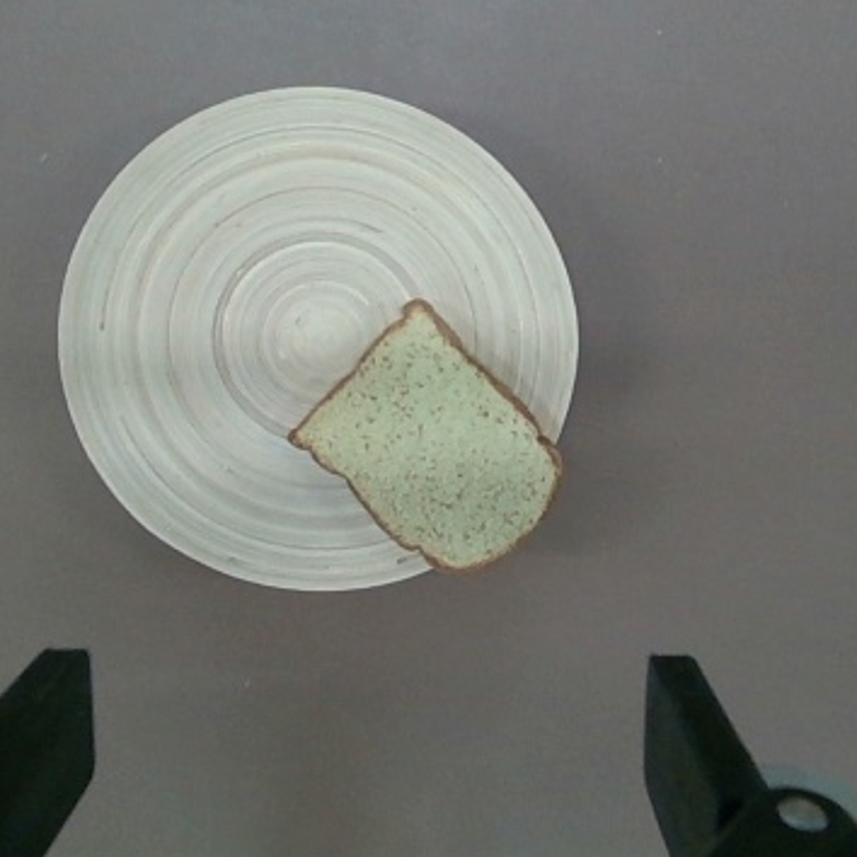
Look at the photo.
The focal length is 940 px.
- When the plate @ (x=211, y=335) is dragged toward the photo's centre, which side of it leads, right or left?
= right
- Is a right pan the correct fix for the plate @ (x=211, y=335) being off-centre?
= no
